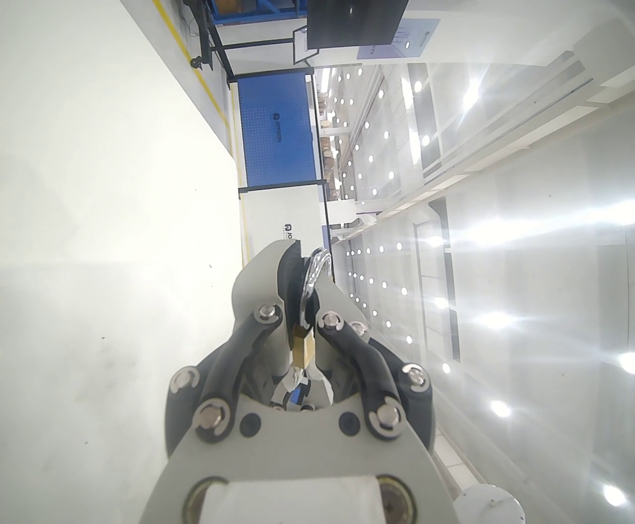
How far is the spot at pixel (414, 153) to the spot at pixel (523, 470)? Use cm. 519.2 cm.
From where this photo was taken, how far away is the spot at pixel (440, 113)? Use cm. 379.7 cm.
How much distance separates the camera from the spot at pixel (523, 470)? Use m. 2.758 m.
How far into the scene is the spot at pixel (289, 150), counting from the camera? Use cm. 296.9 cm.
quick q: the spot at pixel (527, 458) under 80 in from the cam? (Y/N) N.
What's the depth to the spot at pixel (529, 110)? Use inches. 95.7 in.
